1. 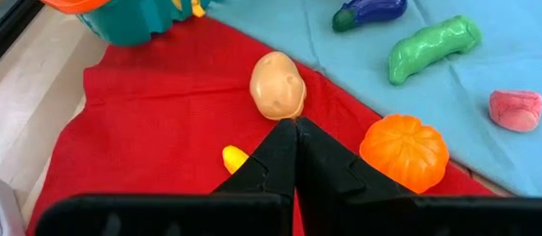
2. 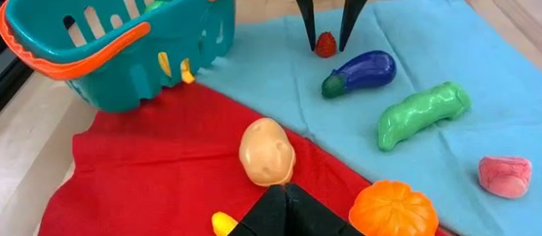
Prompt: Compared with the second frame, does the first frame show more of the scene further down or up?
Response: down

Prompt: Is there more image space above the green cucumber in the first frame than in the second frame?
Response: no

